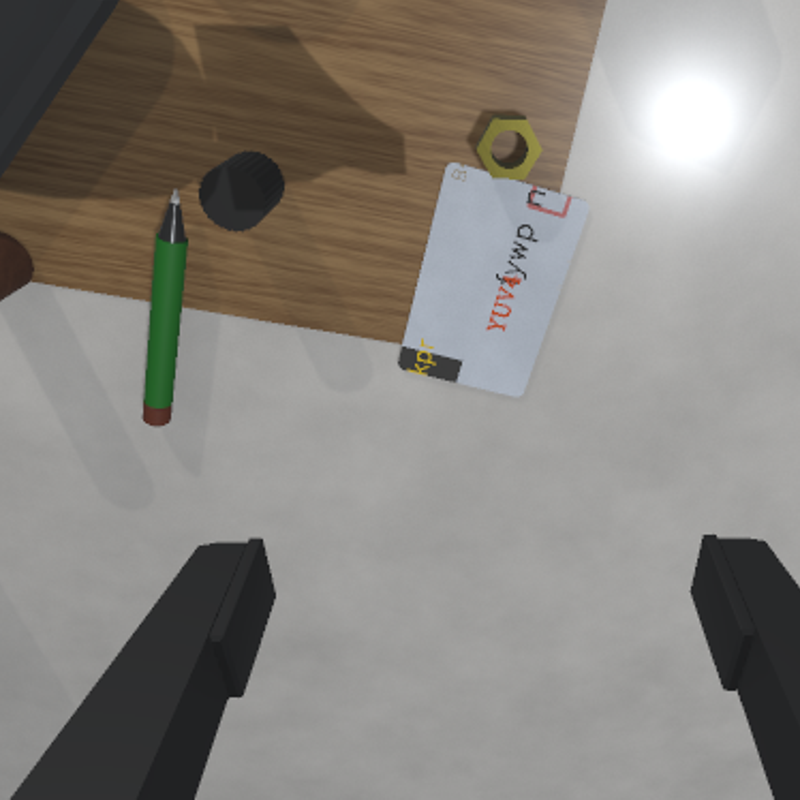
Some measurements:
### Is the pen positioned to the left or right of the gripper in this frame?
left

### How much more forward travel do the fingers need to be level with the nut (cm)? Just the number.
16.7

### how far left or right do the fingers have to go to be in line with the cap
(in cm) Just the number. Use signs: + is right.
-7.7

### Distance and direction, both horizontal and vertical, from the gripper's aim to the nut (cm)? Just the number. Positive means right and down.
[+0.9, -1.5]

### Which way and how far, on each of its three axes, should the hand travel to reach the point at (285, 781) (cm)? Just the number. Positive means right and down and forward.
[-12.9, +35.9, +16.3]

